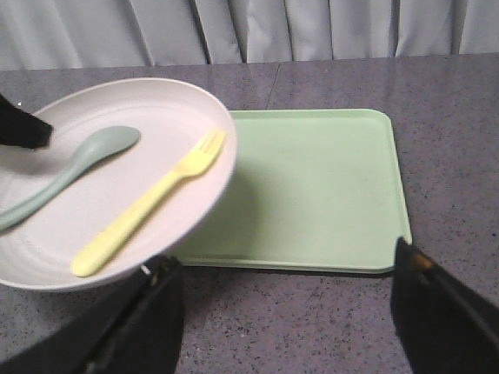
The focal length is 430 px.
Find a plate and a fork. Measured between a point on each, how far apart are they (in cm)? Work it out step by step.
Plate: pixel (172, 112), depth ≈ 42.0 cm
Fork: pixel (93, 256), depth ≈ 30.5 cm
Difference across the image ≈ 11.9 cm
Depth difference = 42.0 - 30.5 = 11.5 cm
Total distance = √(difference across the image² + depth difference²) = √(11.9² + 11.5²) = 16.5 cm
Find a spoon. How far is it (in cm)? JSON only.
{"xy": [110, 140], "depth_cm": 39.8}
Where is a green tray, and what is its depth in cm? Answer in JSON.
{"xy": [311, 201], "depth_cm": 43.1}
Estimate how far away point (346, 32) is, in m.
0.71
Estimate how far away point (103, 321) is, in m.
0.08
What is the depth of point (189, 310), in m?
0.34
